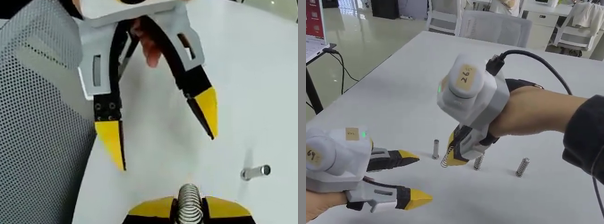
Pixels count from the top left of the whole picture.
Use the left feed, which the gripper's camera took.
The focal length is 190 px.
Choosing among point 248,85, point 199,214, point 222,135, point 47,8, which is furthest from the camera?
point 248,85

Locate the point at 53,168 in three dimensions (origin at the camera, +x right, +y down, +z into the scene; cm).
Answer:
(-13.5, 7.6, 23.2)

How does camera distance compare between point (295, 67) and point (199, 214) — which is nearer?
point (199, 214)

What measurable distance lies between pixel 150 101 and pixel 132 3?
6.65 inches

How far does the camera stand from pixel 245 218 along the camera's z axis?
7.0 centimetres

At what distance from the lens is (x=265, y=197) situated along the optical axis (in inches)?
7.58

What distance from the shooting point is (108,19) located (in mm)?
132

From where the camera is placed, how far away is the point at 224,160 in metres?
0.222

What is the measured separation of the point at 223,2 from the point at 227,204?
41.7 cm

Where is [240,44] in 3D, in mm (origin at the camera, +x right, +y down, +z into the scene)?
(159, -124, 296)

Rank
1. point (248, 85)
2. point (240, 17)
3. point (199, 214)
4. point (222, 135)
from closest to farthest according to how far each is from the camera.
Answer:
point (199, 214)
point (222, 135)
point (248, 85)
point (240, 17)

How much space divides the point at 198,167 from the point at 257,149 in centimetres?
8.6

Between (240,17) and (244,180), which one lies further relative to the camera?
(240,17)

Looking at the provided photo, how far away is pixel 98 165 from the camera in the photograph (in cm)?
24.0

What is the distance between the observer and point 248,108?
24.6cm

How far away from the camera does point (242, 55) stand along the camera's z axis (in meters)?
0.286

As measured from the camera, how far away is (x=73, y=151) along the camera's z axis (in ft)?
0.866

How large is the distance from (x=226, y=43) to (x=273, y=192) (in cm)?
25.5

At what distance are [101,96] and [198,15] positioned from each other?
29.1 centimetres

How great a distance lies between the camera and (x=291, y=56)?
10.93 inches

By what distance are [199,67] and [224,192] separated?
0.503 ft

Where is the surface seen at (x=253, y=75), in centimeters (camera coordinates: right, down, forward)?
(16.6, -6.0, 26.8)

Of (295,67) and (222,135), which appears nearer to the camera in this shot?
(222,135)
